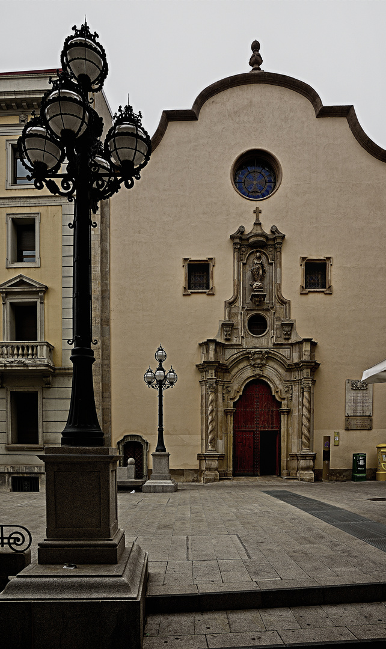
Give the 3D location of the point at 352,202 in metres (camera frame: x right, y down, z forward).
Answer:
(7.20, -5.51, 20.25)

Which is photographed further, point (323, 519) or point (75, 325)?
point (323, 519)

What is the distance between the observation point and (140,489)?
14.8m

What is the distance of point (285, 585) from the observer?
182 inches

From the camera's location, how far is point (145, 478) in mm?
18859

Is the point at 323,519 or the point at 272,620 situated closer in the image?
the point at 272,620

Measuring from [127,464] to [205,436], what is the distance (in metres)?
3.55

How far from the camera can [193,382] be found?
63.5 ft

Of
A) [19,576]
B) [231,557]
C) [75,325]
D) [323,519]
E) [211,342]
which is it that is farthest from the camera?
[211,342]

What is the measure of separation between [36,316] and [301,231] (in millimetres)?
12031

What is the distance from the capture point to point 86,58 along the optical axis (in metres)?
5.24

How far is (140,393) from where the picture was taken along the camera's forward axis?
19.2 metres

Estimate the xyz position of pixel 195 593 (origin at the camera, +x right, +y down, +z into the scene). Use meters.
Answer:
(0.02, 2.69, 4.48)

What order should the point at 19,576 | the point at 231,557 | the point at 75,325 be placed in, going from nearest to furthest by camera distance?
the point at 19,576 < the point at 75,325 < the point at 231,557

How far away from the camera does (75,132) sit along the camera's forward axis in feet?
15.1

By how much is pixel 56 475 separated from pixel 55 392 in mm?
14051

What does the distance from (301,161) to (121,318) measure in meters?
10.9

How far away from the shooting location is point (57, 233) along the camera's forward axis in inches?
710

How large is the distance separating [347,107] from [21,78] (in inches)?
552

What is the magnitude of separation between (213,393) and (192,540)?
12.2m

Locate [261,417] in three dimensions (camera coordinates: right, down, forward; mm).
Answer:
(3039, 4100, 19734)

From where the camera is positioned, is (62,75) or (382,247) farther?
(382,247)

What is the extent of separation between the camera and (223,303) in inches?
778
